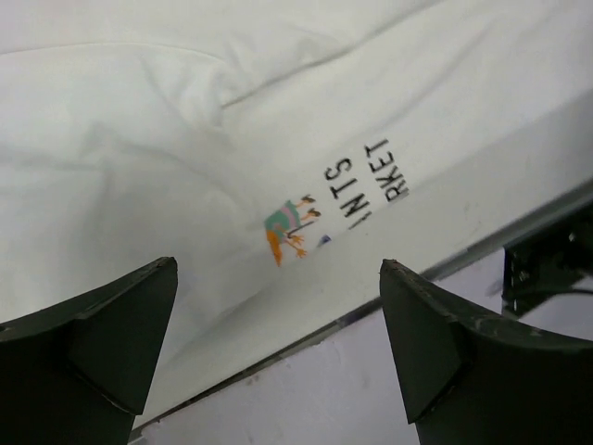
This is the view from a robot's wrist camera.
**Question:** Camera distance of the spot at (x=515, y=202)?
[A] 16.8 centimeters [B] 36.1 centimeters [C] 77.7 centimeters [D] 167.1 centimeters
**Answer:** [B] 36.1 centimeters

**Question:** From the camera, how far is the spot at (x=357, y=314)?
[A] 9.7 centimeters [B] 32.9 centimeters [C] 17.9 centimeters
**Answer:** [B] 32.9 centimeters

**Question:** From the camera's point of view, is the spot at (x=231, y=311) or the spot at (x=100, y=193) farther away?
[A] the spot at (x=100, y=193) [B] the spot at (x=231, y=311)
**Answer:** [B] the spot at (x=231, y=311)

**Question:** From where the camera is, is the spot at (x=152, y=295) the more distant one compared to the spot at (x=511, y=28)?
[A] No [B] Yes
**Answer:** [A] No

